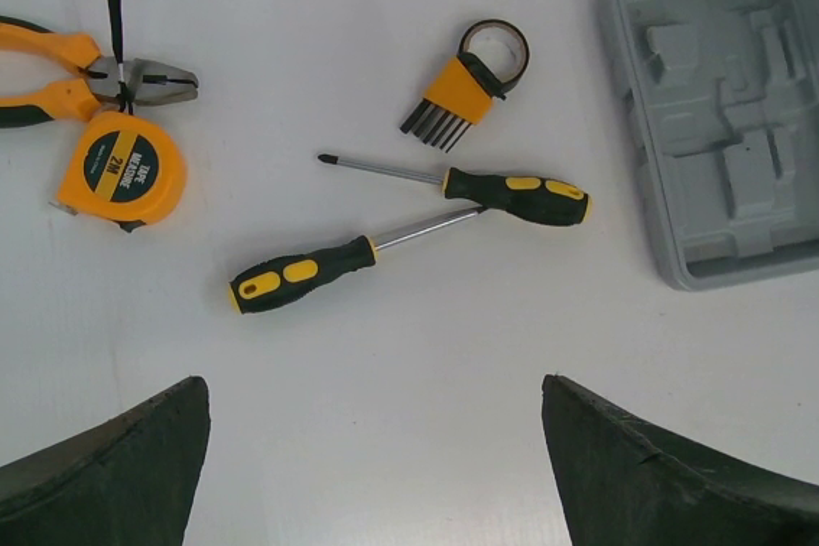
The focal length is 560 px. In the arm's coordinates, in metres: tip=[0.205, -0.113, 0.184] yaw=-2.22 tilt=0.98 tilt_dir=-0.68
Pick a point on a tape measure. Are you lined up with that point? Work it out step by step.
Tape measure: at (126, 172)
Going straight down, the gripper lands at: (364, 386)
Error right in the picture ~ -0.129 m
Error up in the picture ~ 0.117 m
Picture right, in the arm's axes = (cos(yaw), sin(yaw)) = (cos(-2.22), sin(-2.22)) = (-0.605, -0.797)
Picture up, in the arm's axes = (-sin(yaw), cos(yaw)) = (0.797, -0.605)
Move = error right * picture right + error up * picture up = -0.129 * (-0.605, -0.797) + 0.117 * (0.797, -0.605) = (0.171, 0.032) m
Goal = tip + move = (0.205, -0.113) + (0.171, 0.032) = (0.376, -0.081) m
Length of the move = sqrt(0.171**2 + 0.032**2) = 0.174 m
Lined up (within 0.02 m)? 0.174 >= 0.02, so no
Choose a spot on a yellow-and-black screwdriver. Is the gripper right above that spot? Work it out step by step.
Yellow-and-black screwdriver: at (280, 280)
Going straight down, the gripper lands at: (364, 386)
Error right in the picture ~ -0.044 m
Error up in the picture ~ 0.056 m
Picture right, in the arm's axes = (cos(yaw), sin(yaw)) = (cos(-2.22), sin(-2.22)) = (-0.605, -0.797)
Picture up, in the arm's axes = (-sin(yaw), cos(yaw)) = (0.797, -0.605)
Move = error right * picture right + error up * picture up = -0.044 * (-0.605, -0.797) + 0.056 * (0.797, -0.605) = (0.071, 0.001) m
Goal = tip + move = (0.205, -0.113) + (0.071, 0.001) = (0.276, -0.112) m
Length of the move = sqrt(0.071**2 + 0.001**2) = 0.071 m
Lined up (within 0.02 m)? 0.071 >= 0.02, so no
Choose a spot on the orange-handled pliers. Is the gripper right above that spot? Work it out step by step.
Orange-handled pliers: at (155, 83)
Going straight down, the gripper lands at: (364, 386)
Error right in the picture ~ -0.117 m
Error up in the picture ~ 0.170 m
Picture right, in the arm's axes = (cos(yaw), sin(yaw)) = (cos(-2.22), sin(-2.22)) = (-0.605, -0.797)
Picture up, in the arm's axes = (-sin(yaw), cos(yaw)) = (0.797, -0.605)
Move = error right * picture right + error up * picture up = -0.117 * (-0.605, -0.797) + 0.170 * (0.797, -0.605) = (0.206, -0.010) m
Goal = tip + move = (0.205, -0.113) + (0.206, -0.010) = (0.411, -0.123) m
Length of the move = sqrt(0.206**2 + (-0.010)**2) = 0.206 m
Lined up (within 0.02 m)? 0.206 >= 0.02, so no
